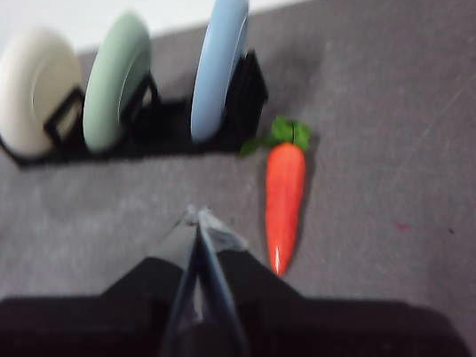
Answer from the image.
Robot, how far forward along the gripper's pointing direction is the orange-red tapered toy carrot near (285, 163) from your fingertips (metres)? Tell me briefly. Estimated 0.257 m.
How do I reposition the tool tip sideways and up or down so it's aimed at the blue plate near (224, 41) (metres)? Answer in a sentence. Move the gripper 0.025 m to the right and 0.024 m up.
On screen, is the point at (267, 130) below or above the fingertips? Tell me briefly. In the photo, the point at (267, 130) is above the fingertips.
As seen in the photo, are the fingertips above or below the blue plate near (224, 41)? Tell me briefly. In the photo, the fingertips are below the blue plate near (224, 41).
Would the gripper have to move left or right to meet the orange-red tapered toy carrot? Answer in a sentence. It's right for the orange-red tapered toy carrot.
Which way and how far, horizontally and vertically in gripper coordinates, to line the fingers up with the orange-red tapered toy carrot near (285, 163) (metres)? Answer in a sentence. The sideways and vertical offset from the gripper's axis to the orange-red tapered toy carrot near (285, 163) is 0.089 m to the right and 0.095 m down.
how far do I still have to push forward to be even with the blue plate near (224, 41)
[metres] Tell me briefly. Estimated 0.283 m.
